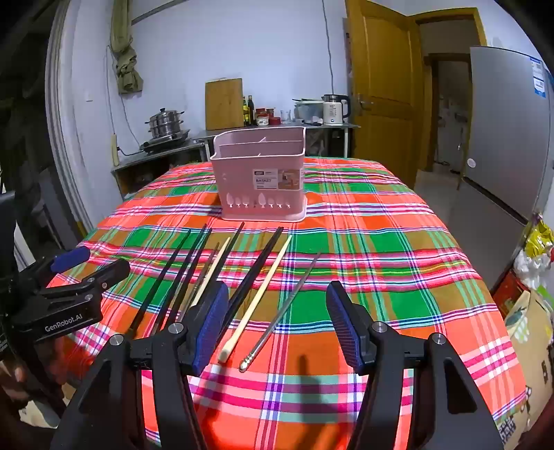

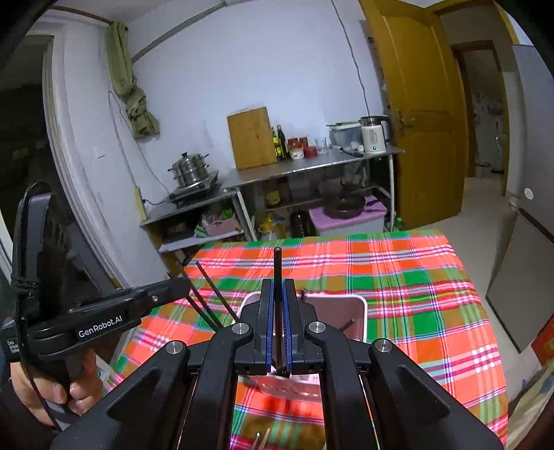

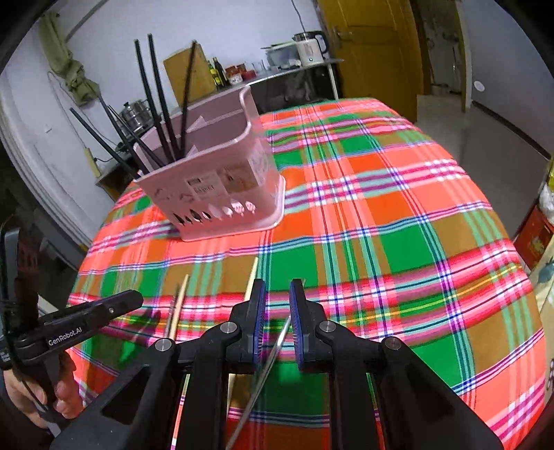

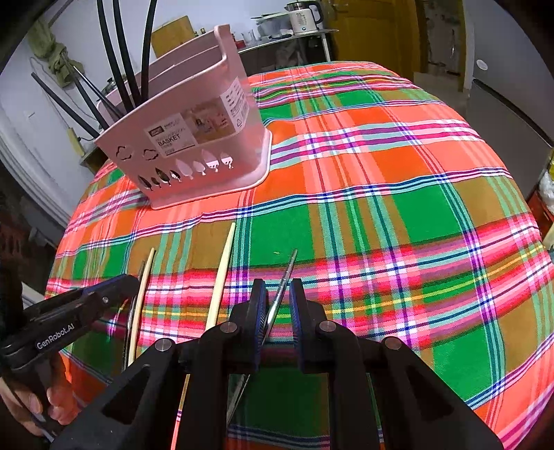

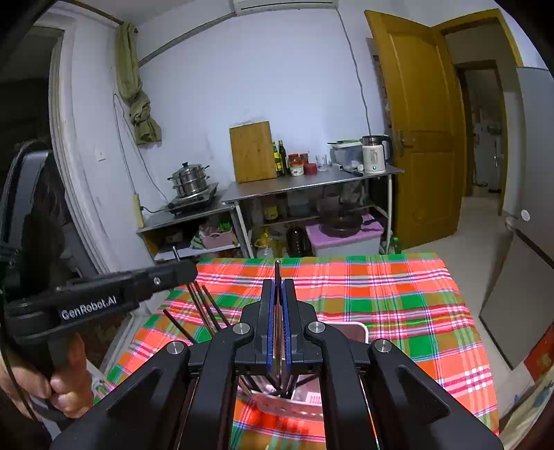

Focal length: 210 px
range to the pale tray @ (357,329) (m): 0.22
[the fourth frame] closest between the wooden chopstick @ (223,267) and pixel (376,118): wooden chopstick @ (223,267)
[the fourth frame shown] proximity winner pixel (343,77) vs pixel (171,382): pixel (171,382)
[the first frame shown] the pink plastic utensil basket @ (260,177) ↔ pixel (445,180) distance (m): 3.42
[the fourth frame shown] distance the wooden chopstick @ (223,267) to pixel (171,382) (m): 0.10
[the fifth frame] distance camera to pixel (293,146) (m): 1.55
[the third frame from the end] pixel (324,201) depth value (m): 0.24
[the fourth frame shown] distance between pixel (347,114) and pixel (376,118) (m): 0.04
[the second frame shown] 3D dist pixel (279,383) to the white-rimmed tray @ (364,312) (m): 0.13
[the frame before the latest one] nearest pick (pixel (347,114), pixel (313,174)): pixel (313,174)
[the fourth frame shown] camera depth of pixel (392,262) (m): 0.12
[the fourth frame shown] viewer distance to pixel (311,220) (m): 0.15
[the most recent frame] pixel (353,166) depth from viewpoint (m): 1.39
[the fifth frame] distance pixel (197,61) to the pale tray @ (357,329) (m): 1.92
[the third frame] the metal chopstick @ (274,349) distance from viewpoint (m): 0.15
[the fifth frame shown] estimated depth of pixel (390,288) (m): 0.42
